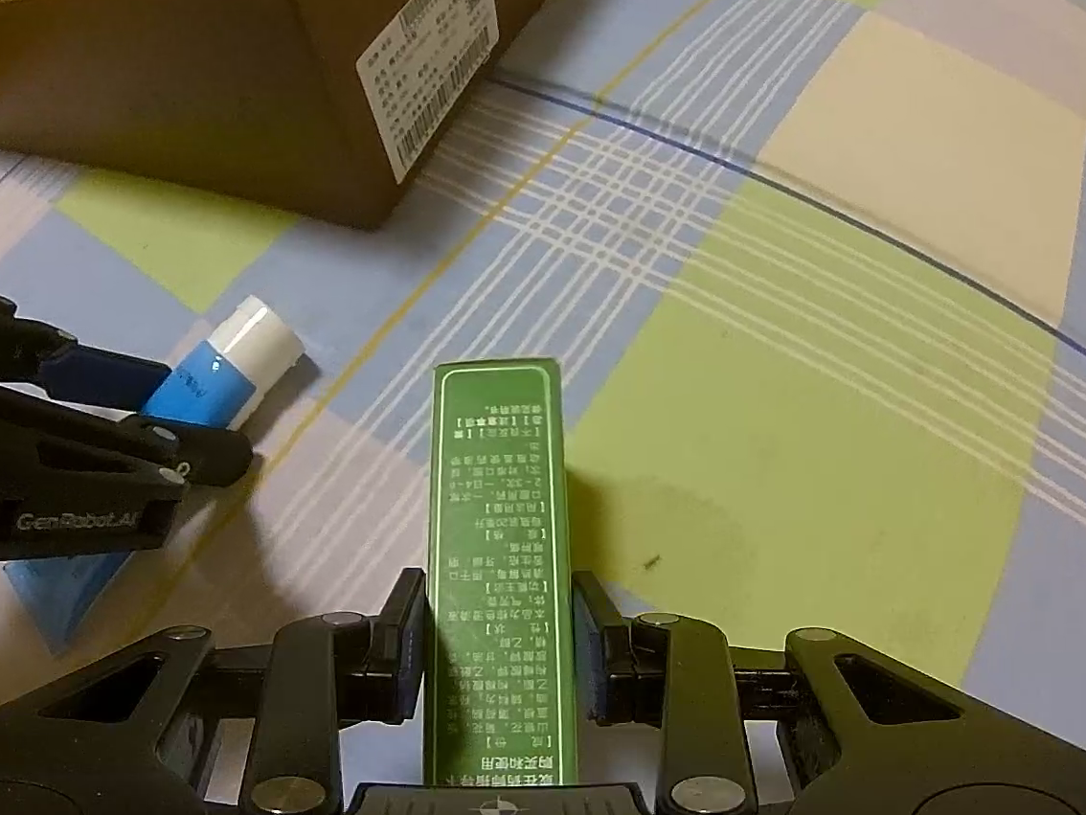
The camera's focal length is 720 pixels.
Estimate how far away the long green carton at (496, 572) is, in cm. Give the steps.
Real size ≈ 2.7 cm
Edges: (426, 572), (570, 572)
Apparent size = 570 − 426 = 144 px
Depth = focal length × real size / apparent size = 720 × 2.7 / 144 = 13.5 cm
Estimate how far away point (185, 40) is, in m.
0.206
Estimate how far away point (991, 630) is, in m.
0.175
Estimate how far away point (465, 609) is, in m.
0.128
